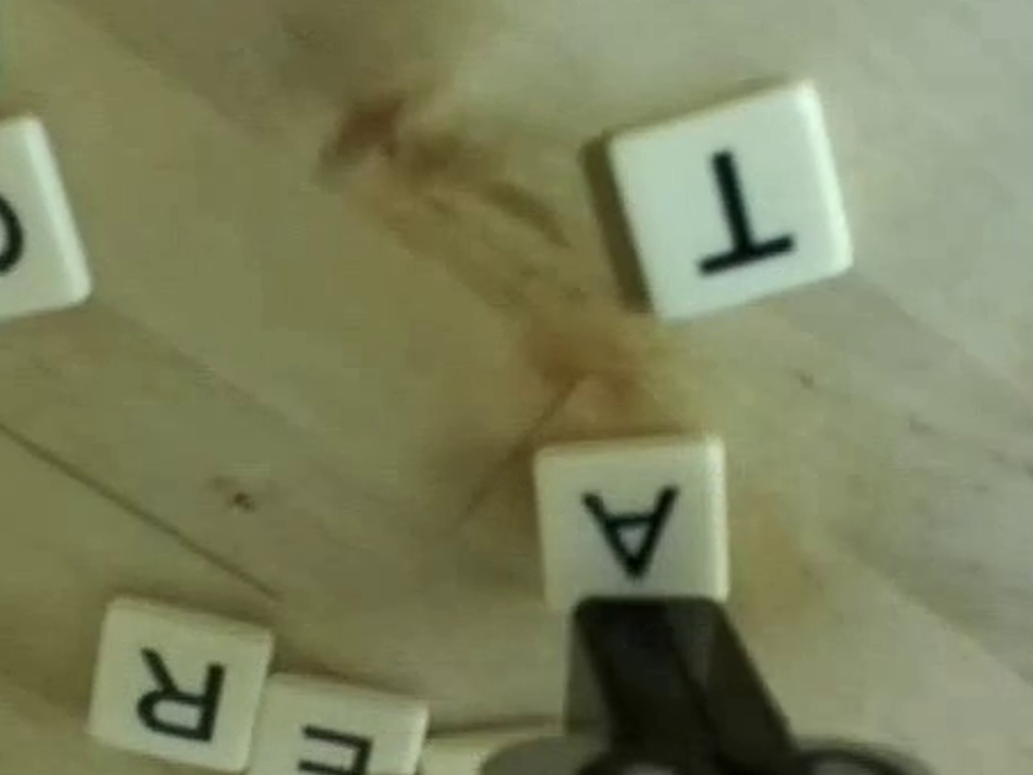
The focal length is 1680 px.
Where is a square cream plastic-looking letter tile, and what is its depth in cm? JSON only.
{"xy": [188, 661], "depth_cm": 18.8}
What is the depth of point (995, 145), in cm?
15.3
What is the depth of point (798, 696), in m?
0.184
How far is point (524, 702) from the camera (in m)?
0.189
